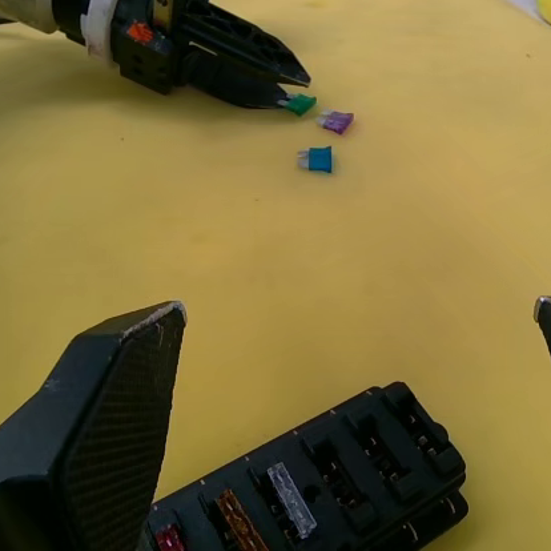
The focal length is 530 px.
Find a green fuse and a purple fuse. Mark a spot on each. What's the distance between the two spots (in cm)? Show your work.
Green fuse: pixel (298, 104), depth ≈ 30.1 cm
Purple fuse: pixel (332, 120), depth ≈ 29.4 cm
Difference across the image ≈ 2.2 cm
Depth difference = 30.1 − 29.4 = 0.7 cm
Total distance = √(difference across the image² + depth difference²) = √(2.2² + 0.7²) = 2.3 cm
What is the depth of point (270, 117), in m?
0.293
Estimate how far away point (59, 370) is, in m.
0.069
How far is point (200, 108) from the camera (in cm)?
28.9
